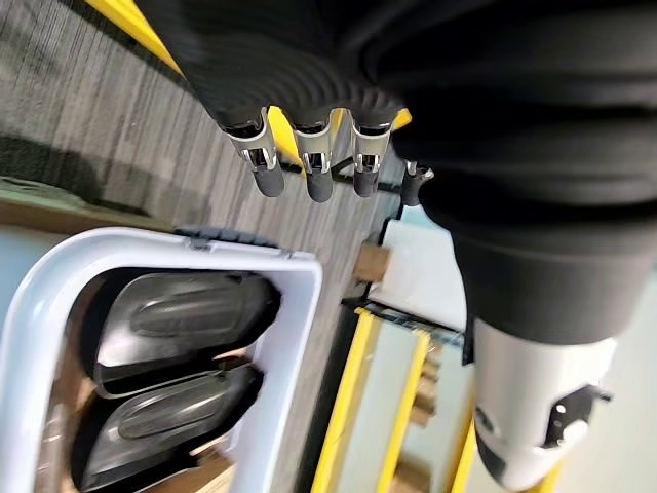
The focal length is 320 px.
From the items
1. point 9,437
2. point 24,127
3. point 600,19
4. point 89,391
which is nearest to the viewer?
point 600,19

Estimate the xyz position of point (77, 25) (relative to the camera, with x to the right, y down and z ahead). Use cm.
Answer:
(-43.0, -39.8, 52.9)

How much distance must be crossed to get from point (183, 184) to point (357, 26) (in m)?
0.818

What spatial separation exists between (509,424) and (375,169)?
13.3 cm

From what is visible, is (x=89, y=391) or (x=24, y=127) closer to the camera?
(x=89, y=391)

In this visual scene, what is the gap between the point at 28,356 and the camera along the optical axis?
0.190 meters

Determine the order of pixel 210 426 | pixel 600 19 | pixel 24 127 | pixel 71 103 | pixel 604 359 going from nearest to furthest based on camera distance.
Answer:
pixel 600 19, pixel 604 359, pixel 210 426, pixel 24 127, pixel 71 103

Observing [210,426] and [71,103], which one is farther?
[71,103]

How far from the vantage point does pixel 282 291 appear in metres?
0.520

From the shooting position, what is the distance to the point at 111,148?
0.618 metres

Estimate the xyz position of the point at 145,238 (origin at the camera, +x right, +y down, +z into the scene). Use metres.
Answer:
(-0.148, -0.020, 0.251)

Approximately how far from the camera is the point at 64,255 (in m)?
0.203

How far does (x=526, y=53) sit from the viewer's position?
42 millimetres

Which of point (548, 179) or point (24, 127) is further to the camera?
point (24, 127)

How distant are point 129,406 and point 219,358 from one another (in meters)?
0.114

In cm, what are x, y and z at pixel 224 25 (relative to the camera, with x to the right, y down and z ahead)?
(-2.2, -4.7, 6.4)

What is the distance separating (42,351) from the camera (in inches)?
7.66

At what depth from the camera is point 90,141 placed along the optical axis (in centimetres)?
58.6

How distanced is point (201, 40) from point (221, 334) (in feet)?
1.319

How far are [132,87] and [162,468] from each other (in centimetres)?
66.6

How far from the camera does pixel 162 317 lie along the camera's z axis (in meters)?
0.344

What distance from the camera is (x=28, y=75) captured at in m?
0.490

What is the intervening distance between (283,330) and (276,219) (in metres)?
0.660
